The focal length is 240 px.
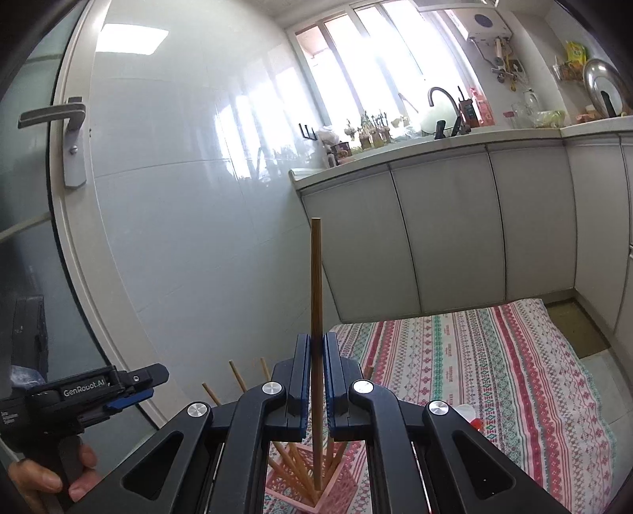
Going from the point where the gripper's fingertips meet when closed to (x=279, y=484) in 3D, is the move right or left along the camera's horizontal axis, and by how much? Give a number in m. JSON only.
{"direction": "left", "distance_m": 0.047}

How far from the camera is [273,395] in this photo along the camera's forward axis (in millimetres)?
77

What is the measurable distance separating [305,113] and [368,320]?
4.109 ft

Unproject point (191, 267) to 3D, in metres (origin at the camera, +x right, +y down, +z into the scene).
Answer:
(-0.305, -0.027, 0.535)

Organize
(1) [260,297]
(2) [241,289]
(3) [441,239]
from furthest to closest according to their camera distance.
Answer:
(3) [441,239] > (1) [260,297] > (2) [241,289]

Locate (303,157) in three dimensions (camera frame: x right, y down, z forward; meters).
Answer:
(-0.074, -0.603, 1.118)

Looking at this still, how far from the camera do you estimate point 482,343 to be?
41.9 centimetres

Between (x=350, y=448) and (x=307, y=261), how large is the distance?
2.569ft

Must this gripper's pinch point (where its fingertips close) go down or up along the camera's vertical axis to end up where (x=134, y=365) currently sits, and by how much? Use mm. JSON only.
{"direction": "down", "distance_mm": 92}

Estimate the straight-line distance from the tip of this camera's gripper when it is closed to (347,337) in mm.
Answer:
523

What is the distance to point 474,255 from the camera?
832 millimetres

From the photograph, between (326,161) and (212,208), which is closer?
(212,208)

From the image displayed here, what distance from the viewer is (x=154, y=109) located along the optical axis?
0.418m

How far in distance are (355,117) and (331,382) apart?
1739 mm

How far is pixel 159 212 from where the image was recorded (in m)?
0.462

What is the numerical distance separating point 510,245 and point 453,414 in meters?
1.020

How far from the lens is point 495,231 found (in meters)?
0.760

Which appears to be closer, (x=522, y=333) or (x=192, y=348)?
(x=522, y=333)

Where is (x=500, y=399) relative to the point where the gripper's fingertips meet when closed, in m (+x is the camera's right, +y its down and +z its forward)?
(0.302, 0.165, 0.152)

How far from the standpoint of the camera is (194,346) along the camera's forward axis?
508 millimetres

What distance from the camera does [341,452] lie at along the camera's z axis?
0.697 ft

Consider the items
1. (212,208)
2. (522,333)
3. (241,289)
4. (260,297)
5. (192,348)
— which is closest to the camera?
(522,333)

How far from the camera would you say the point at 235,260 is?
670 mm

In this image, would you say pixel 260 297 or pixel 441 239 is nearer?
pixel 260 297

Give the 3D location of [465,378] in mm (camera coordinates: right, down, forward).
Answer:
(273, 186, 362)

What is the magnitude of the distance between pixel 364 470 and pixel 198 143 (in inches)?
33.13

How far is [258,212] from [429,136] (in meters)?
1.065
